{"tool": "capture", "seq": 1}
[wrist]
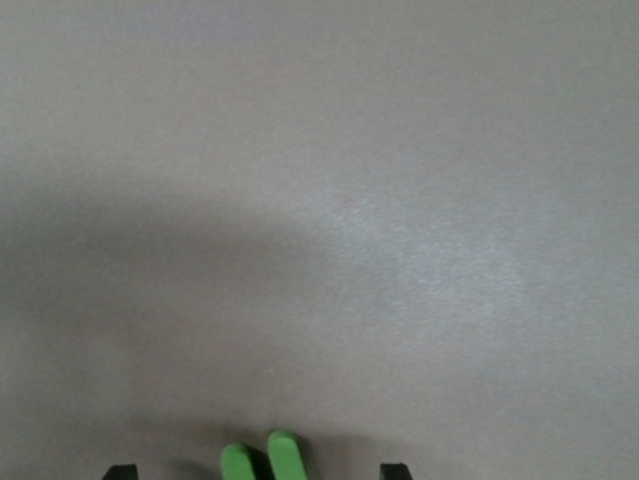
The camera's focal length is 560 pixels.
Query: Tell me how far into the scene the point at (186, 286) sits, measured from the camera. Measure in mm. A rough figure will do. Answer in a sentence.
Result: The point at (186, 286) is at a depth of 164 mm.
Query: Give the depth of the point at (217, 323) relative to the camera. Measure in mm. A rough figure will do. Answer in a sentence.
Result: Along the camera's viewing axis, the point at (217, 323) is 165 mm out.
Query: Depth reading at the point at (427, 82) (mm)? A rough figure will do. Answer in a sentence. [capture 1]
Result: Looking through the camera, the point at (427, 82) is about 172 mm away.
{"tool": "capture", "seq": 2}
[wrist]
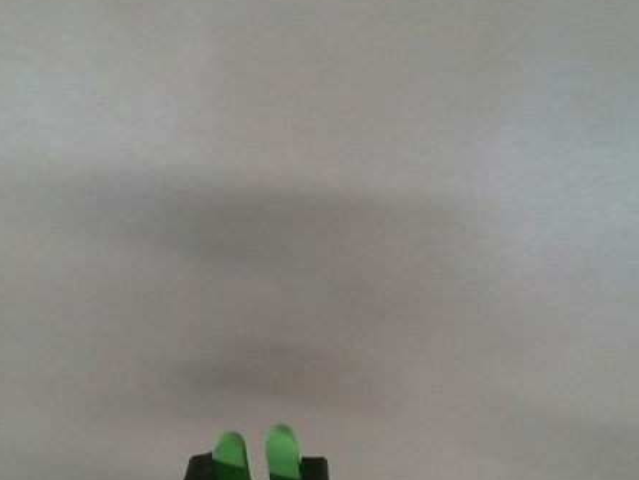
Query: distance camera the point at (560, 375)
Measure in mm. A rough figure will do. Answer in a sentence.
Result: The camera sees the point at (560, 375) at a depth of 255 mm.
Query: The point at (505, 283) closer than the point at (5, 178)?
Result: Yes.
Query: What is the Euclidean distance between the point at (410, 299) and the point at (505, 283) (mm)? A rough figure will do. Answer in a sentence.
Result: Between the point at (410, 299) and the point at (505, 283), the distance is 43 mm.
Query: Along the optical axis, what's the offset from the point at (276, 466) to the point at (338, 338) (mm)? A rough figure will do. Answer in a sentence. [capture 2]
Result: The point at (338, 338) is more remote from the camera than the point at (276, 466) by 129 mm.
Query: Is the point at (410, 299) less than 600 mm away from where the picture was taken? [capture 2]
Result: Yes.
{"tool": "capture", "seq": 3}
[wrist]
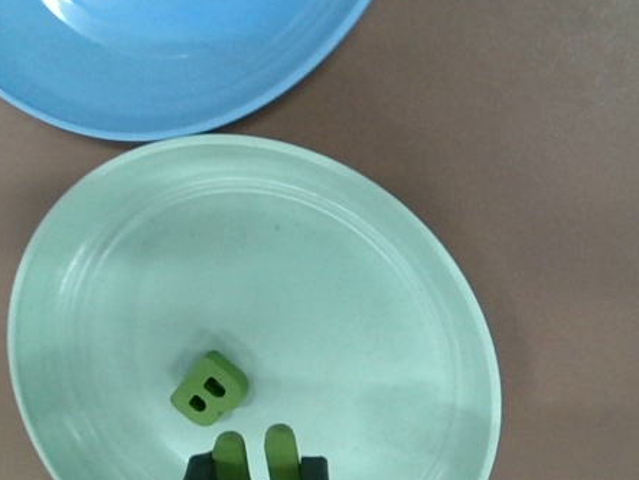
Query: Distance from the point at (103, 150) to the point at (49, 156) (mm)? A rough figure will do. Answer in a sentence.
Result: Measured in 3D, the distance from the point at (49, 156) to the point at (103, 150) is 26 mm.
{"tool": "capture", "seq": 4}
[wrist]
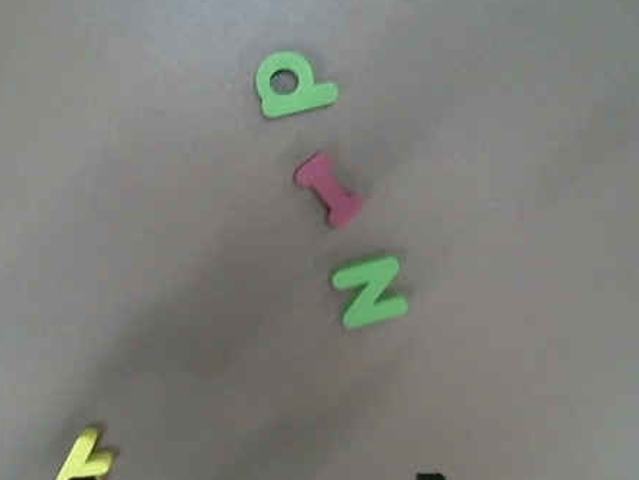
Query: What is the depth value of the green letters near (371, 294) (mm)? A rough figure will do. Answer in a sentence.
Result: The z-distance from the camera to the green letters near (371, 294) is 262 mm.
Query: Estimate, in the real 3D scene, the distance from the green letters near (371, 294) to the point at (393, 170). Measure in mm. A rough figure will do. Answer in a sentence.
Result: The vector from the green letters near (371, 294) to the point at (393, 170) has a length of 58 mm.
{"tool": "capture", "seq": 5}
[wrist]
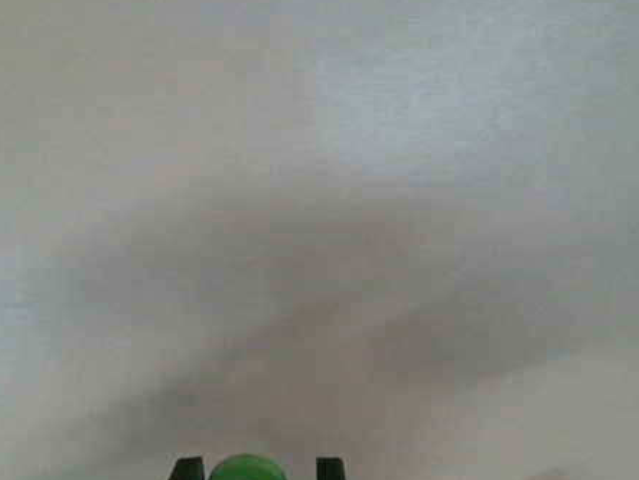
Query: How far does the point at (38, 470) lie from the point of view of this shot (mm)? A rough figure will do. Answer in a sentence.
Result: The camera is separated from the point at (38, 470) by 233 mm.
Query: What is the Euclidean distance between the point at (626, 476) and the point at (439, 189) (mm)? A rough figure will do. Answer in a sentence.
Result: The point at (626, 476) and the point at (439, 189) are 135 mm apart.
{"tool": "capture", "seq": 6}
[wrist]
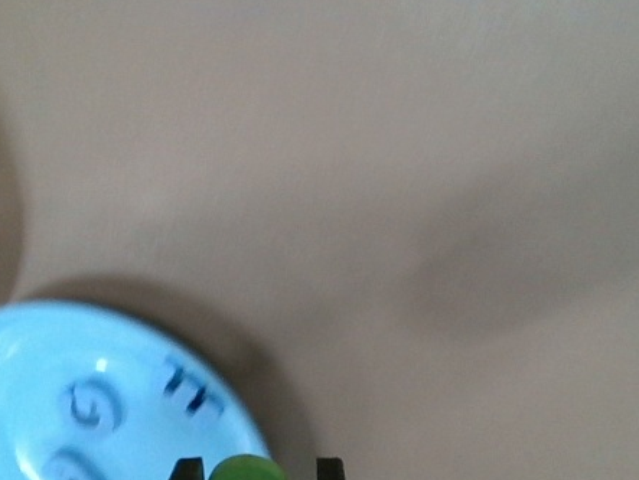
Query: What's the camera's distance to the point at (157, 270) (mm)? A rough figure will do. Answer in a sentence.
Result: The camera is separated from the point at (157, 270) by 257 mm.
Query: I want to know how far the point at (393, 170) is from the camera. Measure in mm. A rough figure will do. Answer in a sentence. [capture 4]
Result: The scene depth at the point at (393, 170) is 254 mm.
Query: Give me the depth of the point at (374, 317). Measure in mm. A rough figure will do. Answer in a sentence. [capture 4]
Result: The point at (374, 317) is at a depth of 266 mm.
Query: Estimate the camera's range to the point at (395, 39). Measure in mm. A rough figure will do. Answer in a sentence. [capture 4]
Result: By my estimate, the point at (395, 39) is 240 mm from the camera.
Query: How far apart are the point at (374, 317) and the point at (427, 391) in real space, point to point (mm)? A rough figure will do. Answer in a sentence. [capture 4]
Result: A straight line from the point at (374, 317) to the point at (427, 391) would be 55 mm long.
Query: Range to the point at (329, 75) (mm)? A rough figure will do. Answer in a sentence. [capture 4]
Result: Relative to the camera, the point at (329, 75) sits at a depth of 241 mm.
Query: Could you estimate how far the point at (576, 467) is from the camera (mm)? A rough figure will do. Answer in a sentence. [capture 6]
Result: The point at (576, 467) appears at a camera distance of 245 mm.
